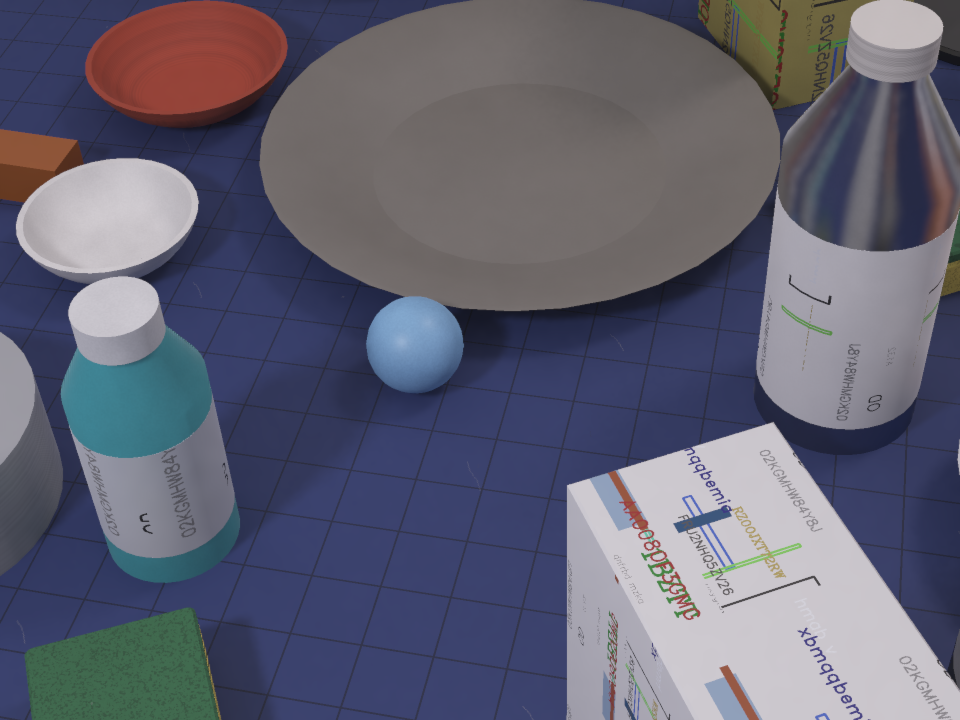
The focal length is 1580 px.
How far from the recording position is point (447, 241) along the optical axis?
0.722 m

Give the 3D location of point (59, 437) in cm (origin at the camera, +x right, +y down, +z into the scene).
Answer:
(-17.2, 3.2, 64.8)

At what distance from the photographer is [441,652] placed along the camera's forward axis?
56.6 cm

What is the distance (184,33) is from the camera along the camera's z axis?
2.744 feet

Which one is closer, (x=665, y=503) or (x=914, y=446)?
(x=665, y=503)

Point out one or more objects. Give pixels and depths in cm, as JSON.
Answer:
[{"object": "bottle", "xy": [147, 435], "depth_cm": 53.8}, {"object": "bowl", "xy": [187, 62], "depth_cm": 83.4}]

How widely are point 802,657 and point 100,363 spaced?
26.5 centimetres

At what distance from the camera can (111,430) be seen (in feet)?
1.757

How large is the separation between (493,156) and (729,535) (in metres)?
0.400

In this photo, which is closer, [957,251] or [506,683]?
[506,683]

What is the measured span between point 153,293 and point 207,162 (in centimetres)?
25.7

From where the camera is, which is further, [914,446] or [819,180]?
[914,446]

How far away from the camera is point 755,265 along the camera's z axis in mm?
708

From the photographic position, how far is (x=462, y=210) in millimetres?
737

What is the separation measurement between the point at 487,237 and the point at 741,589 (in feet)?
1.185

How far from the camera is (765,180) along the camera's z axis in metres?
0.715

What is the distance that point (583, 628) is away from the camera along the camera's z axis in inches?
17.17

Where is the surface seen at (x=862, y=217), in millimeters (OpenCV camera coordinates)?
(131, -49, 543)
